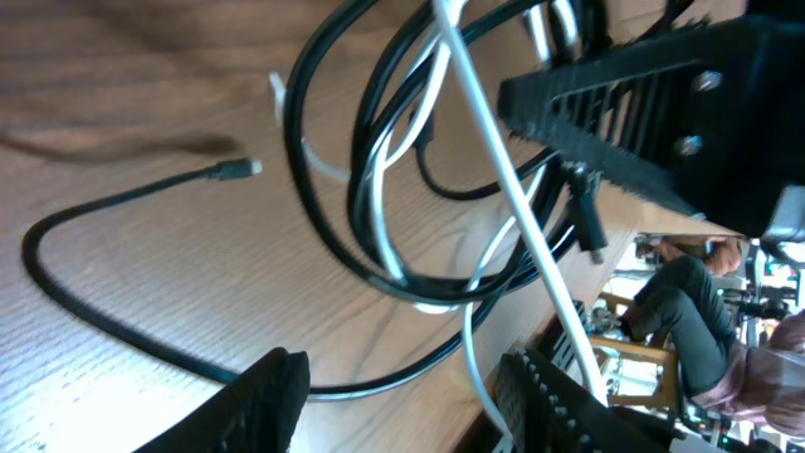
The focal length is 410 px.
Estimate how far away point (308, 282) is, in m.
0.285
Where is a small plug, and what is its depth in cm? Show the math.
Pixel: (239, 169)
Opposite edges: (210, 173), (261, 165)
Size in pixels = sqrt((261 - 210)^2 + (173 - 165)^2) = 52 px
Actual size ≈ 3.0 cm
Depth = focal length * actual size / size in pixels = 410 * 3.0 / 52 = 23.7 cm
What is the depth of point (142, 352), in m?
0.215
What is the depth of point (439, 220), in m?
0.382
